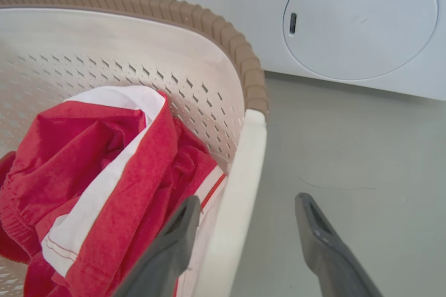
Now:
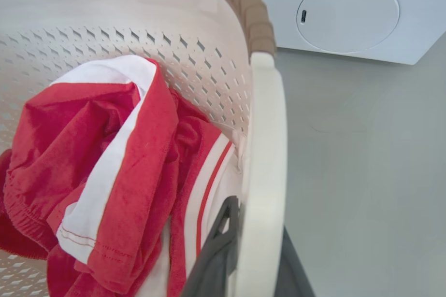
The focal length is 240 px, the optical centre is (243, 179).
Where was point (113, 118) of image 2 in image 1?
moved
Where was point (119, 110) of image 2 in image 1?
moved
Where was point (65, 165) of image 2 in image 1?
moved
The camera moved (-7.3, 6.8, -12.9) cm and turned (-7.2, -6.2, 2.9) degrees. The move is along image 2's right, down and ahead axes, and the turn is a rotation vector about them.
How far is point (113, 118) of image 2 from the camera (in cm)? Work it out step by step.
Match in image 1: it moved, so can't triangulate
Estimated depth ~ 16.9 cm
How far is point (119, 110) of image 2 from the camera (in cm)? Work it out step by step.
Match in image 1: it moved, so can't triangulate
Estimated depth ~ 16.7 cm
